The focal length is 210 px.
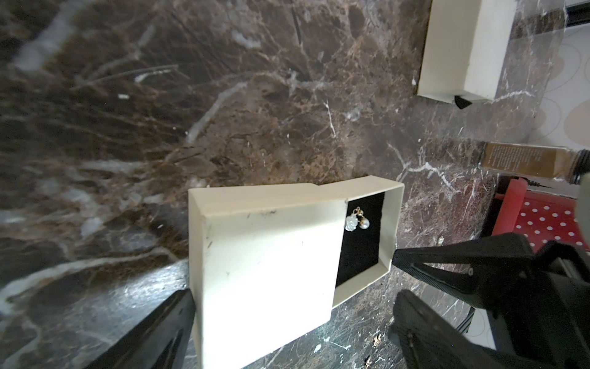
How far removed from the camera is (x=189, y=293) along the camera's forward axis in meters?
0.09

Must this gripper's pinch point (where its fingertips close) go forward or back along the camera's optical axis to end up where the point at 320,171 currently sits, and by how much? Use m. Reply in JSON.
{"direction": "forward", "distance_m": 0.056}

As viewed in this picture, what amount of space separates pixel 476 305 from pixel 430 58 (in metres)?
0.20

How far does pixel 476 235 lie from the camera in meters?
0.43

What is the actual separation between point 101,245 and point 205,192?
0.05 m

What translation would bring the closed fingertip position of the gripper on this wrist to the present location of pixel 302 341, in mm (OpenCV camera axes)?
(10, 83, 92)

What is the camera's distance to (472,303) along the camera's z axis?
16.6 cm

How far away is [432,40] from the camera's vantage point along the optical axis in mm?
177

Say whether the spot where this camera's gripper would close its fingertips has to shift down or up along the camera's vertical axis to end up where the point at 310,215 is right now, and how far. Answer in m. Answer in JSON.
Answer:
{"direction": "up", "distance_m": 0.036}

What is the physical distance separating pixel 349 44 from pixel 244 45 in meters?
0.07

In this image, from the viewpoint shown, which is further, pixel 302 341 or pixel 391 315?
pixel 391 315

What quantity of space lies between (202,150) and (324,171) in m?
0.09

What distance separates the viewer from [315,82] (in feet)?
0.43

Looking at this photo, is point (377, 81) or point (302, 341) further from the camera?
point (302, 341)

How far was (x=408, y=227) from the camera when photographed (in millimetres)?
251

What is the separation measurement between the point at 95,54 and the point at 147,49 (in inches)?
0.69

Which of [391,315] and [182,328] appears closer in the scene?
[182,328]

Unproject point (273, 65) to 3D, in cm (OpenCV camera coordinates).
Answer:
(-1.0, -6.1, 11.4)

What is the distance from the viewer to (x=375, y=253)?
0.18 m

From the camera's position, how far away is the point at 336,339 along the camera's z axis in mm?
218

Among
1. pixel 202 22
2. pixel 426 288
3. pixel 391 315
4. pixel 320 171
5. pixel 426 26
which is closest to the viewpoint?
pixel 202 22

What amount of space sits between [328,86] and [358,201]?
0.08 metres

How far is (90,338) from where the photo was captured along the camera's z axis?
96mm

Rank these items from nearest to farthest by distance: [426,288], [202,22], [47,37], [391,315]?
[47,37], [202,22], [391,315], [426,288]

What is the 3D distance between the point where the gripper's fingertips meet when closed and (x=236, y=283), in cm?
2.7

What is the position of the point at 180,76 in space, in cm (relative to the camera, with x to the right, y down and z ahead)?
(-5.0, -4.5, 9.2)

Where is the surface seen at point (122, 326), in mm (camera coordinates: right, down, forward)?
(-84, 66, 102)
